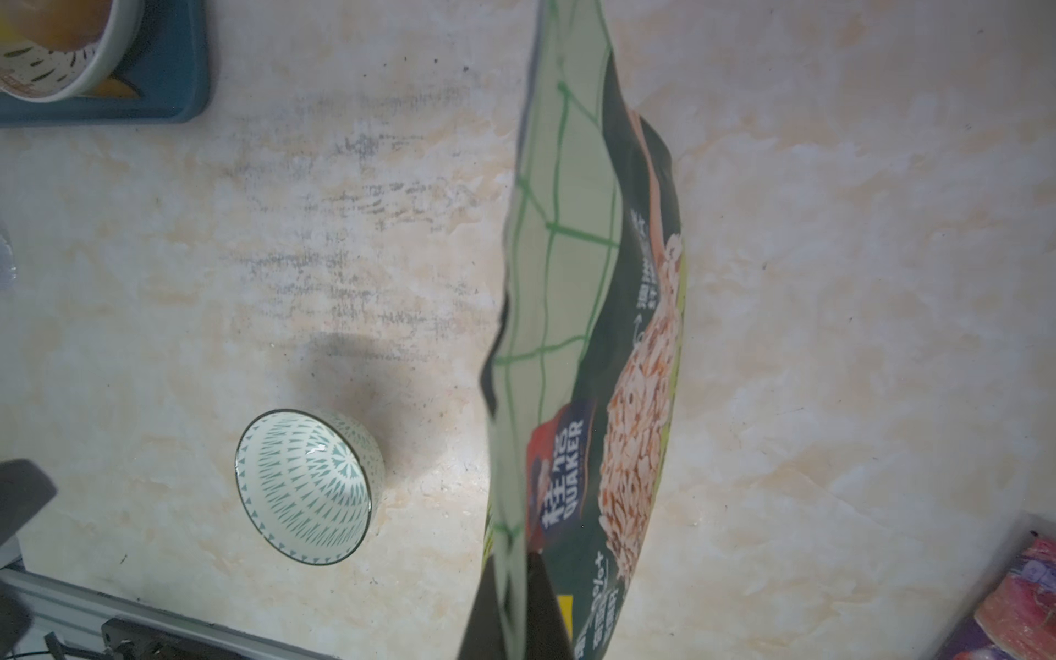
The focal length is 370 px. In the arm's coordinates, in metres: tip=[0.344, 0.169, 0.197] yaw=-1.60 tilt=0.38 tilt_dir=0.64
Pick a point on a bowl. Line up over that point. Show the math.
Bowl: pixel (309, 468)
Going straight down, the gripper lands at: (585, 379)
Error right in the picture ≈ -0.221 m
Error up in the picture ≈ -0.078 m
Picture right, in the arm's axes = (cos(yaw), sin(yaw)) = (cos(-1.60), sin(-1.60)) = (-0.029, -1.000)
Picture up, in the arm's axes = (-sin(yaw), cos(yaw)) = (1.000, -0.029)
Move = error right * picture right + error up * picture up = -0.221 * (-0.029, -1.000) + (-0.078) * (1.000, -0.029) = (-0.072, 0.223) m
New position = tip + move = (0.344, 0.169) + (-0.072, 0.223) = (0.272, 0.392) m
Distance to move = sqrt((-0.072)^2 + 0.223^2) = 0.234 m
Lined up before the move (within 0.02 m)? 0.234 >= 0.02, so no
